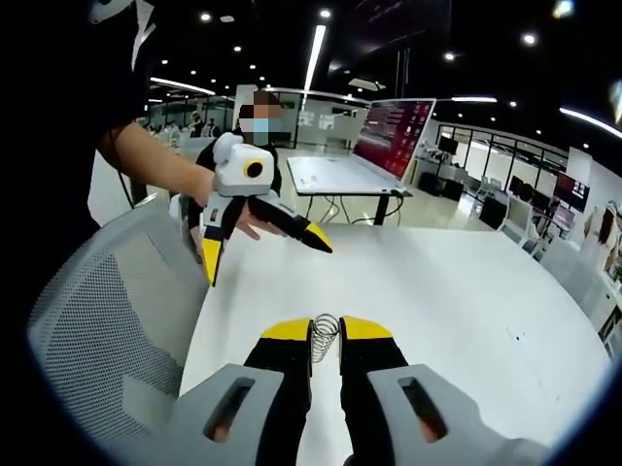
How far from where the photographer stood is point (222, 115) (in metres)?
4.643

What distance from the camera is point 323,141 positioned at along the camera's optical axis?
5.316 meters

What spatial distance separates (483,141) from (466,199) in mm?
1875

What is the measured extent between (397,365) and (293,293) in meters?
0.292

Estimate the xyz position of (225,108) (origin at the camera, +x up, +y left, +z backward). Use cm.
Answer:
(337.5, 259.2, -458.1)

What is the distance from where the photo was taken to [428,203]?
3.864 m

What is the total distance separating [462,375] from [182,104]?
6832mm

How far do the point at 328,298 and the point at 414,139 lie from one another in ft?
1.293

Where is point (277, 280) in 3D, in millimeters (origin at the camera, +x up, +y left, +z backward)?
(-91, 76, -361)

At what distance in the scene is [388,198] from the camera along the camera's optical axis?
67.7 cm

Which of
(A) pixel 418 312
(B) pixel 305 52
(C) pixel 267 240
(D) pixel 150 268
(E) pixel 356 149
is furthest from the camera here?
(B) pixel 305 52

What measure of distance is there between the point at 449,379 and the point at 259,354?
11.66 inches

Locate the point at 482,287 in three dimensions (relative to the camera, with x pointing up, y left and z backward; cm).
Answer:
(-14.5, -40.8, -38.3)

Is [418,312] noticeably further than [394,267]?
No

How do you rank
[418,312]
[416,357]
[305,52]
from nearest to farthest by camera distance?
1. [416,357]
2. [418,312]
3. [305,52]

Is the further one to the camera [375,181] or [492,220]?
[492,220]

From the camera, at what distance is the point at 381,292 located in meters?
0.361

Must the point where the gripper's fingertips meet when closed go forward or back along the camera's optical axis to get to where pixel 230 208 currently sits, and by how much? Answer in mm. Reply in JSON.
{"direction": "forward", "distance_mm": 120}

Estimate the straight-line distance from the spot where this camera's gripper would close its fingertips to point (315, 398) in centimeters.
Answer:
14.5

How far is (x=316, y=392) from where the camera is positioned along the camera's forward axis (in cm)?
18.8

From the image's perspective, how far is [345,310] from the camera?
0.316m

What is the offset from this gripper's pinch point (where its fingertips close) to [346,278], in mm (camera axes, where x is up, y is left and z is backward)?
(-32, -48, -265)

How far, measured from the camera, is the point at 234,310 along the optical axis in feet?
0.929

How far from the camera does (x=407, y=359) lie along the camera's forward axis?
23.4 centimetres

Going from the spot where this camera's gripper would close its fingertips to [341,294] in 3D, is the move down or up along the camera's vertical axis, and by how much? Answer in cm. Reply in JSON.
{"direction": "down", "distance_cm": 5.2}

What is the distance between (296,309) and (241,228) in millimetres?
159
